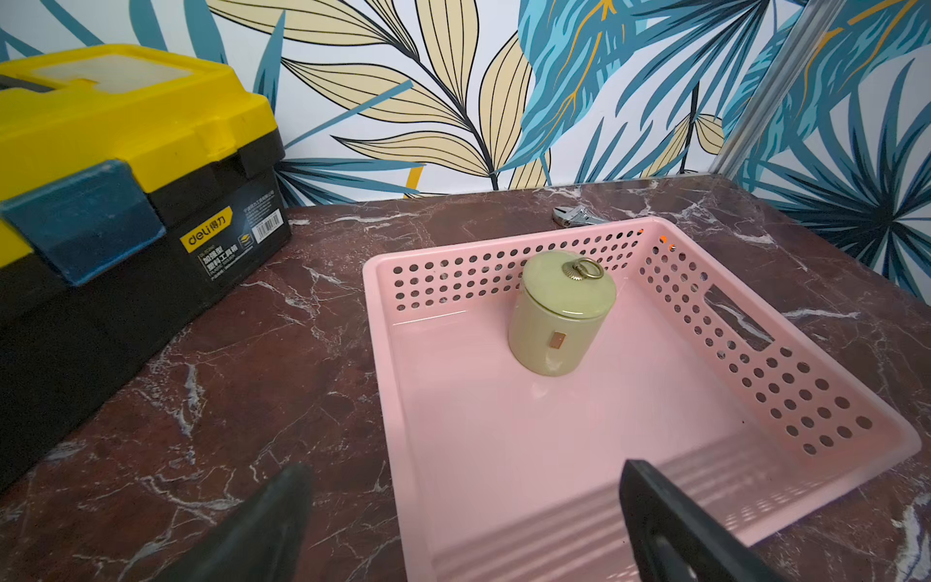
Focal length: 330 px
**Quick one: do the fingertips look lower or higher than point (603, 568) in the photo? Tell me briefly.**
The fingertips are higher in the photo.

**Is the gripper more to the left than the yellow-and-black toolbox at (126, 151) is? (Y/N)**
N

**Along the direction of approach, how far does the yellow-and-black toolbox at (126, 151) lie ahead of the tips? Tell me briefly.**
Close to 18.3 centimetres.

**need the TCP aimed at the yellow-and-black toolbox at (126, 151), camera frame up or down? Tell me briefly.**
The gripper should go up.

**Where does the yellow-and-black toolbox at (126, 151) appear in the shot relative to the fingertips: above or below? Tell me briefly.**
The yellow-and-black toolbox at (126, 151) appears above the fingertips in the shot.

